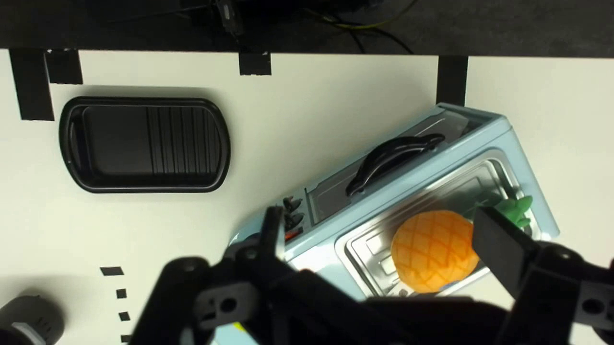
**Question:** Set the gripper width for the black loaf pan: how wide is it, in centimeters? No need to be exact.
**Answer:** 15 cm

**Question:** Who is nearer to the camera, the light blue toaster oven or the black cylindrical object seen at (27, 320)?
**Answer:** the light blue toaster oven

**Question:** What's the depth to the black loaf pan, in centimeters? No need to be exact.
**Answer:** 56 cm

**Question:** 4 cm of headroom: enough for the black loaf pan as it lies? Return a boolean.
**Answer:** true

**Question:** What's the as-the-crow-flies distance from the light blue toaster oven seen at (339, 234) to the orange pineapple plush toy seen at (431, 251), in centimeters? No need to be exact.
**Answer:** 11 cm

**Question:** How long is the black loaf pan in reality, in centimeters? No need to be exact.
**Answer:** 26 cm

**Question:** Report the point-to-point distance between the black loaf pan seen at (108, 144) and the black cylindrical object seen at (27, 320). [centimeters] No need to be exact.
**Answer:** 32 cm

